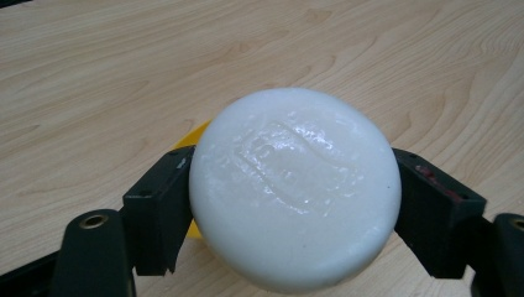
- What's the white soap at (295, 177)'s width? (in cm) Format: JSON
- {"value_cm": 5.9}
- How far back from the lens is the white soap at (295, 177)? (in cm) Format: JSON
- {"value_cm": 7.4}
